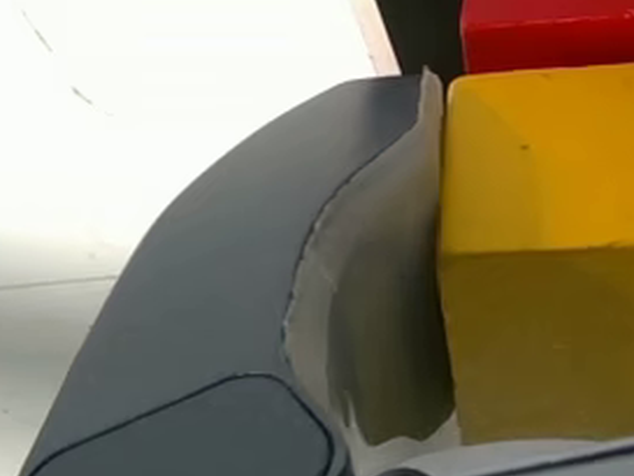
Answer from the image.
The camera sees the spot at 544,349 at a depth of 11 cm.
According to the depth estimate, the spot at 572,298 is 11 cm from the camera.
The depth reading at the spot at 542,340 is 11 cm.
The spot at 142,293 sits 9 cm from the camera.
